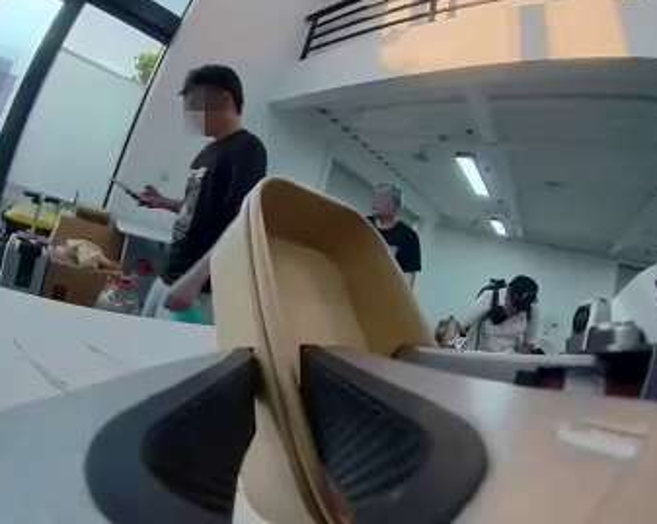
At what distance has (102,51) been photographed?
5.363ft

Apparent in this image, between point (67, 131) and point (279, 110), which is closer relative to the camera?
point (67, 131)

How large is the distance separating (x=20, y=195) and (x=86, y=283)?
1187 millimetres

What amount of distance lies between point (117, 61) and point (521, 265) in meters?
6.67

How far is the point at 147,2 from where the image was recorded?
5.560ft

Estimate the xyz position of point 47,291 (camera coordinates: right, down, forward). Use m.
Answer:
(-1.545, 0.237, 1.221)

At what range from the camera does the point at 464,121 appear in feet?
8.75

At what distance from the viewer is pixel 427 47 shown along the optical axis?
174.5 centimetres

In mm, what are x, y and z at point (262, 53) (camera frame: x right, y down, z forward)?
(-630, -2188, 2559)

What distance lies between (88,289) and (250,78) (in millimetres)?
2459

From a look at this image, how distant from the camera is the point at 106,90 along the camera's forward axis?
5.827 ft

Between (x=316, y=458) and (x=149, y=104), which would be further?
(x=149, y=104)

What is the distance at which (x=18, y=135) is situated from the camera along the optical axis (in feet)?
4.41

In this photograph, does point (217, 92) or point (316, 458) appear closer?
point (316, 458)

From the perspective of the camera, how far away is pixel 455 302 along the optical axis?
578.6cm

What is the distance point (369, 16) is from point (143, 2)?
7.260 feet

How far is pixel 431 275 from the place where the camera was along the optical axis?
611.8cm

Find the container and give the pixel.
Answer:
[312,281]
